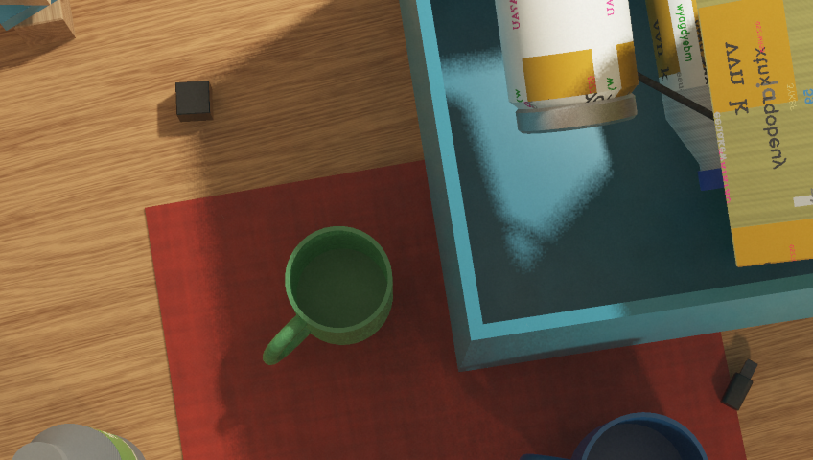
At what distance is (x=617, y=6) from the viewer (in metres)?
1.048

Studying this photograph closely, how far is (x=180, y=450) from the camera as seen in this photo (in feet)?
3.995

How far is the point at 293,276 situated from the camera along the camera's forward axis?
3.895 feet

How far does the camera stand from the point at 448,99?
1.254m

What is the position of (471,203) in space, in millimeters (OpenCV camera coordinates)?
(45, -18, 1242)

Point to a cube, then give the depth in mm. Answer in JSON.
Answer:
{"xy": [194, 101], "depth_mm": 1233}

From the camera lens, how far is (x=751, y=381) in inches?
47.84

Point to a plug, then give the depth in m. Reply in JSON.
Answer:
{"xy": [739, 386], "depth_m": 1.214}

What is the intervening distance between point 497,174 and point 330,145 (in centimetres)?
11.9

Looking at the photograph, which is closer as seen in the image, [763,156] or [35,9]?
[763,156]

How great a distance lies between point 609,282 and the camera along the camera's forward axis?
1.233 metres

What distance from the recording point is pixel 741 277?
1.234m

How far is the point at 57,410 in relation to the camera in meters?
1.222

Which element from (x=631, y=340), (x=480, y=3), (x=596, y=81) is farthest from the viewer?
(x=480, y=3)

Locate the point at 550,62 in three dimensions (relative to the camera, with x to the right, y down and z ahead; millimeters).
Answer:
(84, -98, 1040)

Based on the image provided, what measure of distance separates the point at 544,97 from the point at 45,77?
0.400m

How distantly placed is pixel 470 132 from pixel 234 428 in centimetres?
26.3

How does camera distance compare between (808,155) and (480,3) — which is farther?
(480,3)

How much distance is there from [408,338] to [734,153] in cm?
36.2
